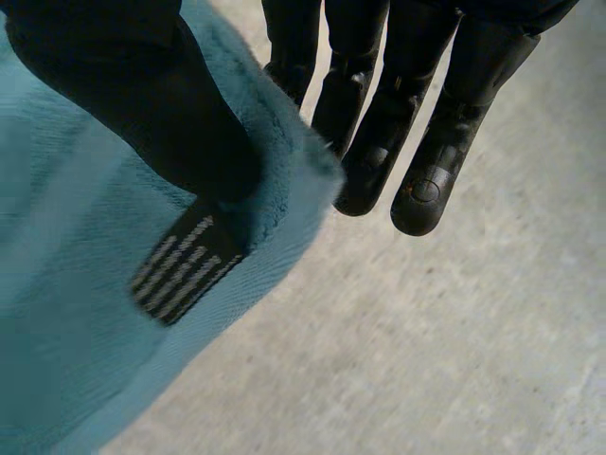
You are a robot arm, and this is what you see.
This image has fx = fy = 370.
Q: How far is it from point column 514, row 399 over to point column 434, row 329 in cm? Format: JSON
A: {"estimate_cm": 25.7}
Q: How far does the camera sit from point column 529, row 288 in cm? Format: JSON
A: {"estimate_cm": 81.3}
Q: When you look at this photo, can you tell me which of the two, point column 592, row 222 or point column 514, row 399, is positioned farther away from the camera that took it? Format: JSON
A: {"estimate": "point column 592, row 222"}
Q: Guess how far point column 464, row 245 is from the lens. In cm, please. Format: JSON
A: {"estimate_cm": 75.6}
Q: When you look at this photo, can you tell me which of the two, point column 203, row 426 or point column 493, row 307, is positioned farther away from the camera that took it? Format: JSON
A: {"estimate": "point column 493, row 307"}
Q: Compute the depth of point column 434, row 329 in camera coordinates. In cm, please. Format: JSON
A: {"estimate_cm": 71.0}
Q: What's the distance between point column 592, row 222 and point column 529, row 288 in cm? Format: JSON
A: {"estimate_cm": 27.5}
